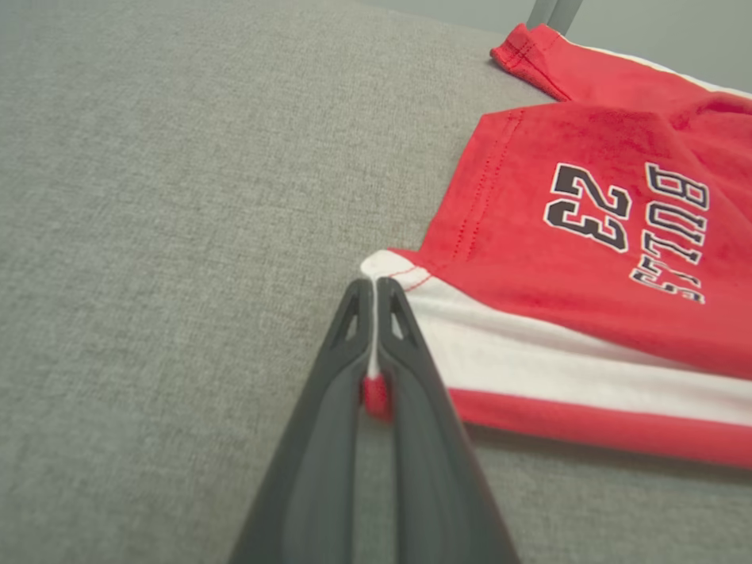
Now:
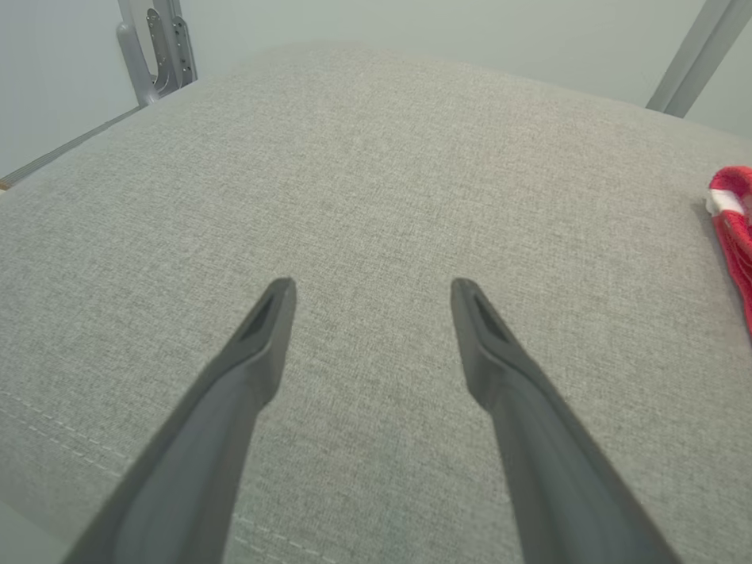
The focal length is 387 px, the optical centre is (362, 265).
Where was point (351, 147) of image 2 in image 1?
[76, 133]
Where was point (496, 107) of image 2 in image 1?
[327, 47]
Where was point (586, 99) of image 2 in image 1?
[449, 30]
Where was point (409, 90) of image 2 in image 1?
[201, 30]
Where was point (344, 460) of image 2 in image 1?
out of view
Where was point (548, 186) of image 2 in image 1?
[394, 163]
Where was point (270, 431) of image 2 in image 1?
out of view
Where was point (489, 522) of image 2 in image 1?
out of view
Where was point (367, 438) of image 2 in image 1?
out of view
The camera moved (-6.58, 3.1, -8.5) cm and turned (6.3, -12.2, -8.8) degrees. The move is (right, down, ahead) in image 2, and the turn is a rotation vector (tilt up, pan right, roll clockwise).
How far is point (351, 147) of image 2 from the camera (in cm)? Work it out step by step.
In image 1: (76, 133)
Lens distortion: too large to triangulate
Estimated depth: about 26.5 cm
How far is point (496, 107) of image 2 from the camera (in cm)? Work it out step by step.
In image 1: (327, 47)
Lens distortion: small
Corrected for the turn = (327, 47) rotated by (-6.3, 12.2, 8.8) degrees = (439, 101)
Parallax in x = 439 - 496 = -57 px
Pixels from centre = 439 - 362 = 77 px
Depth = (focal length * move right - pixels from centre * move ahead) / parallax = (387 * (-6.58) - 77 * (-8.5)) / (-57) = (-2546.46 - (-654.5)) / (-57) = -1891.96 / (-57) = 33.2 cm
